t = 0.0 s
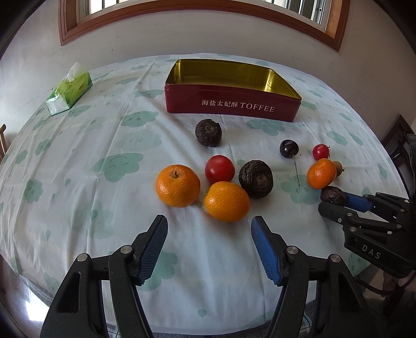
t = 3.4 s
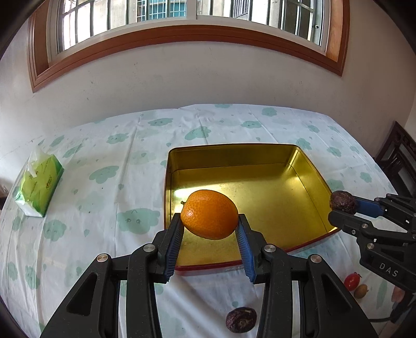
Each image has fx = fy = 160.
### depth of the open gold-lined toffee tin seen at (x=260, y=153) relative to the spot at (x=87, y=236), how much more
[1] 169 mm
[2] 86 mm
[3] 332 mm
2

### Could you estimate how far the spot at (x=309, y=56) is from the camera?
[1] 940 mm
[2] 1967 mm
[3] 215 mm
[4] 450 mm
4

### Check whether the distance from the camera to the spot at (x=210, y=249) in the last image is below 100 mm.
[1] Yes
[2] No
2

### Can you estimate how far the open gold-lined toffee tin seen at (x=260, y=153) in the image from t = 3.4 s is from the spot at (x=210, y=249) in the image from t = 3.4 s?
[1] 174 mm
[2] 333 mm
1

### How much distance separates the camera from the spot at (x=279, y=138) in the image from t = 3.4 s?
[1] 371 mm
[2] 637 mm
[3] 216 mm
1

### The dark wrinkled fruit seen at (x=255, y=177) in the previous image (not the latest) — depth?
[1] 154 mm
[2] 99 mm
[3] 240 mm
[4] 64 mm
1

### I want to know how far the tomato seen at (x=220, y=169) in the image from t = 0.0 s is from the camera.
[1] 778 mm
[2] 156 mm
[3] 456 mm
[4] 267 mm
2

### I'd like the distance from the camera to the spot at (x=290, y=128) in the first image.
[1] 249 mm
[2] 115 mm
1

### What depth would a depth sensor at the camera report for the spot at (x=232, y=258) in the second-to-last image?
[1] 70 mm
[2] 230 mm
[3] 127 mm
3

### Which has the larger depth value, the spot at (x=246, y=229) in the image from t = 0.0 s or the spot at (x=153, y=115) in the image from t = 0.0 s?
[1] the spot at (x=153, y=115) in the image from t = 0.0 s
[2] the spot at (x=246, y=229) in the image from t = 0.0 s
1

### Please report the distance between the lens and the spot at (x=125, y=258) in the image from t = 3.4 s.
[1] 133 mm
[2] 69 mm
2

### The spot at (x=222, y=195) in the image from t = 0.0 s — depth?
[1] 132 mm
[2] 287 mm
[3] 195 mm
1

